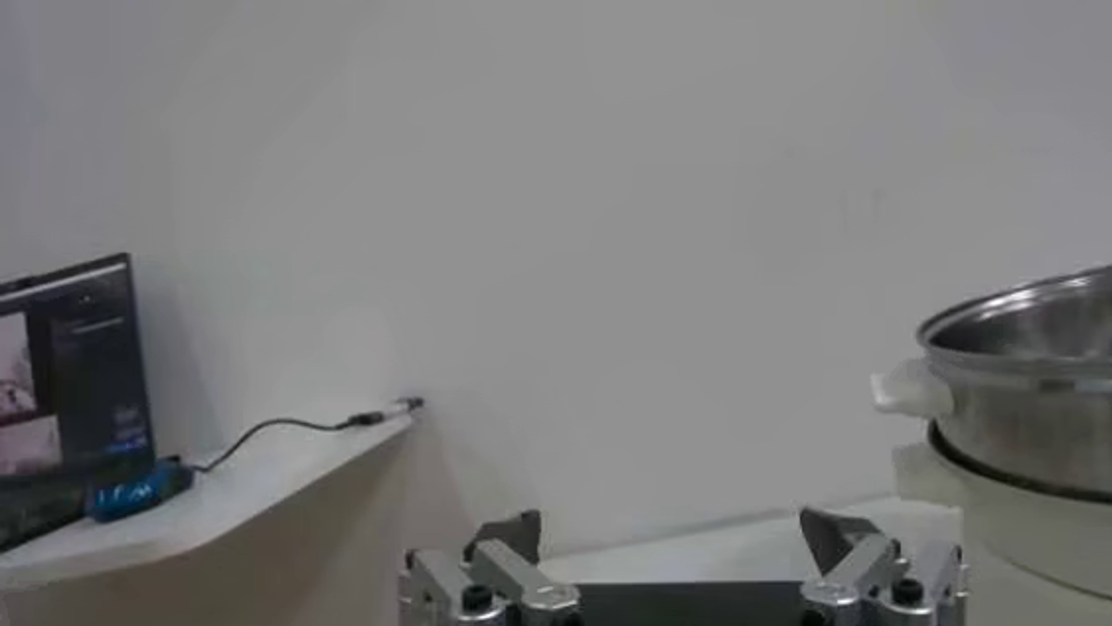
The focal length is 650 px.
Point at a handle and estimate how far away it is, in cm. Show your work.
Pixel: (911, 391)
Endpoints: (872, 389), (949, 389)
Apparent size = 949 − 872 = 77 px
True size ≈ 4.8 cm
Distance from the camera = focal length × true size ÷ apparent size = 650 × 4.8 ÷ 77 = 40.5 cm
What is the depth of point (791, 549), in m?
0.66
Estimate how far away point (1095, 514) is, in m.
0.31
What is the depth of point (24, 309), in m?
0.78
